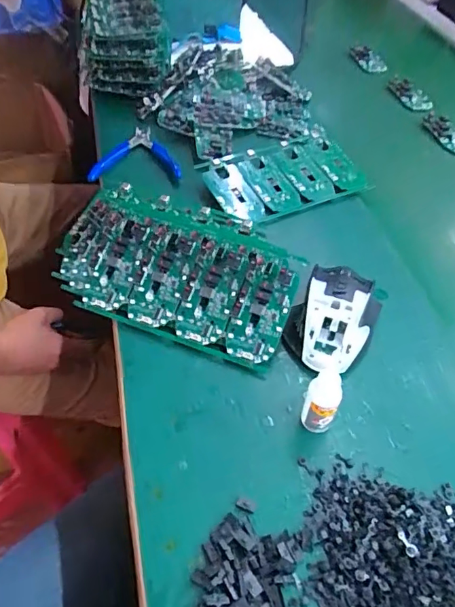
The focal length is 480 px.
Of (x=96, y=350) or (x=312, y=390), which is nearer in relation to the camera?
(x=312, y=390)

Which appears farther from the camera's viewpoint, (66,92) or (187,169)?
(66,92)

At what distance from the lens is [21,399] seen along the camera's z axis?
66.8 centimetres

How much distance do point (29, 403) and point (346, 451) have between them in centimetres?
48.1

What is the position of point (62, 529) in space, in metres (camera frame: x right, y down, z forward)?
(-0.180, 0.246, 0.525)

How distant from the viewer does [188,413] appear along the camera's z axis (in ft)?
1.254

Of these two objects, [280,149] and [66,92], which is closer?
[280,149]

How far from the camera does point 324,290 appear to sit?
423 millimetres

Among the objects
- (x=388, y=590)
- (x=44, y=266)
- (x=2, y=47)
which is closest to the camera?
(x=388, y=590)

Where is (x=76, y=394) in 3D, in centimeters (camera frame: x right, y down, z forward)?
(-21.9, 13.3, 70.0)

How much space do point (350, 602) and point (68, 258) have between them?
37.6 centimetres

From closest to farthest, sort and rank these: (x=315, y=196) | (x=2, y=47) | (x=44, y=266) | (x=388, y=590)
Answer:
(x=388, y=590) → (x=315, y=196) → (x=44, y=266) → (x=2, y=47)

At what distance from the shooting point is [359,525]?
0.321 metres

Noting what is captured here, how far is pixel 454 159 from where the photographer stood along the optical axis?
669 mm

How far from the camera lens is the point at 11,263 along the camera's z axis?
0.871 m

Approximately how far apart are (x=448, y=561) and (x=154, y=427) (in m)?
0.219

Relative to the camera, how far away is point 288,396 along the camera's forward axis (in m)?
0.395

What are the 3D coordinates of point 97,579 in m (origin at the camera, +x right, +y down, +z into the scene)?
(-0.124, 0.263, 0.460)

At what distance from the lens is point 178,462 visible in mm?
358

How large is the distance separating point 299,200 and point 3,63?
891 mm

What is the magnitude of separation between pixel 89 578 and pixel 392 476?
309 millimetres

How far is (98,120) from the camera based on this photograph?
0.779 metres

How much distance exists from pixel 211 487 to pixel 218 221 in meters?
0.266
